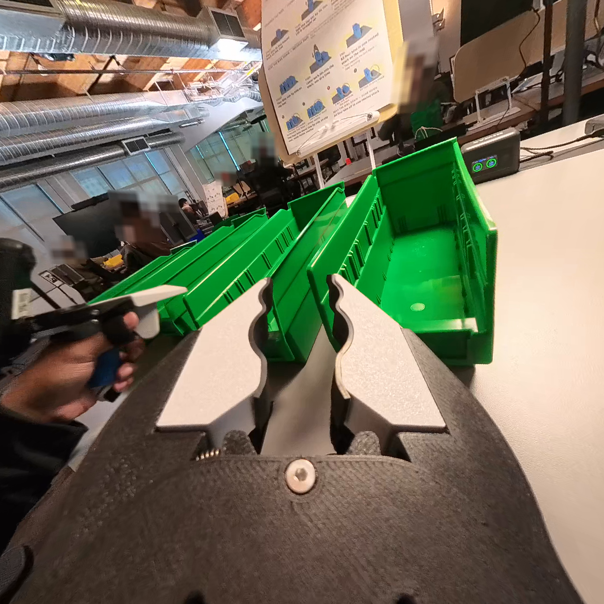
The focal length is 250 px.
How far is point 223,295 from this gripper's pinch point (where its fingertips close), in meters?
0.152

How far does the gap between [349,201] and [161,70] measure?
5.606 metres

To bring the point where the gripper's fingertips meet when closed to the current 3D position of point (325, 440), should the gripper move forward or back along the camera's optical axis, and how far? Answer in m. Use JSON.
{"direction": "forward", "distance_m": 0.027}

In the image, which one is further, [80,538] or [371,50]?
[371,50]

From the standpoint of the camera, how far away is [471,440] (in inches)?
2.41

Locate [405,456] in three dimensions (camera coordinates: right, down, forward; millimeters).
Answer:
(24, 35, 58)

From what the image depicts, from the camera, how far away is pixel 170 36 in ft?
9.461

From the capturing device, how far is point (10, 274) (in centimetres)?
25.6

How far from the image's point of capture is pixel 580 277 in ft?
0.656

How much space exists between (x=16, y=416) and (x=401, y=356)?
34.3 centimetres

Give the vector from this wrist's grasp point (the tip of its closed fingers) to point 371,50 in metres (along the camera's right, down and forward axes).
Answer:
(0.137, -0.478, 0.344)

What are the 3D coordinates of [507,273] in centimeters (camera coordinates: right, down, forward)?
(19.2, -2.7, 23.6)

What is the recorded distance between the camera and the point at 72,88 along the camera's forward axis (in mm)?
4042

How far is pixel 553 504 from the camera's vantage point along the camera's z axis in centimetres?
11.3

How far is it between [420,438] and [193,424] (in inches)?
2.19

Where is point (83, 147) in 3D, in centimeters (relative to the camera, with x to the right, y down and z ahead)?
(-413.8, -292.8, 480.0)

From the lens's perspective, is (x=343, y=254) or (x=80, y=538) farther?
(x=343, y=254)

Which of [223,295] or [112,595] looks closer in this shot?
[112,595]

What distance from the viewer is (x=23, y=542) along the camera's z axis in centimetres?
27.8

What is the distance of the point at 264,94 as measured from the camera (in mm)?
643

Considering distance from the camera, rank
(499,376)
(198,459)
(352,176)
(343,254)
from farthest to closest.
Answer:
(352,176), (343,254), (499,376), (198,459)

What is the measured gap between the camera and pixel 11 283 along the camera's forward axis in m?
0.256

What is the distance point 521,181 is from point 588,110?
5.071 ft

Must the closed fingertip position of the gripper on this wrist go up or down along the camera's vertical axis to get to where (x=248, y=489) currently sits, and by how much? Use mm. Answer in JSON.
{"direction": "down", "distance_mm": 51}

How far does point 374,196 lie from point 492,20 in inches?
61.37

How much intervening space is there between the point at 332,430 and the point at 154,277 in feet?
1.268

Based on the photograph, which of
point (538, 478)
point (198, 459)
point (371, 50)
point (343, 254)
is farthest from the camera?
point (371, 50)
